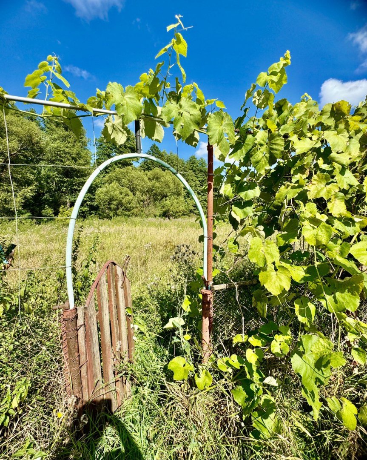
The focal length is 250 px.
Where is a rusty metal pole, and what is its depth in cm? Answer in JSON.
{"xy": [208, 276], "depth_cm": 197.7}
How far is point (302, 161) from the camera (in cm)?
184.0
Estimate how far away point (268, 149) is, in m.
1.766
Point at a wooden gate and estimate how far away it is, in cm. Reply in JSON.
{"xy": [101, 340], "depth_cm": 186.5}
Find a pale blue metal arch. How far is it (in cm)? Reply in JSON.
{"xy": [85, 191], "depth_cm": 156.3}
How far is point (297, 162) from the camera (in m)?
1.852
